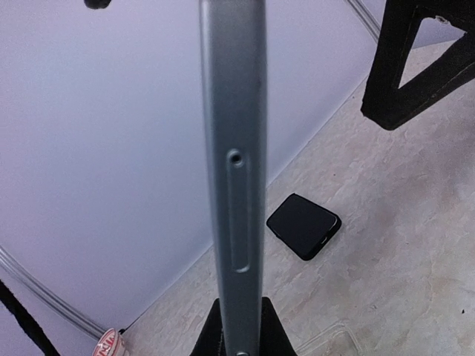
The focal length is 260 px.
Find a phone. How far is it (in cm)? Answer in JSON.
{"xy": [306, 226], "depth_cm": 36.4}
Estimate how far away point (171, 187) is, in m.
0.587
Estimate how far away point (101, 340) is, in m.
0.489
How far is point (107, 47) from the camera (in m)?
0.498
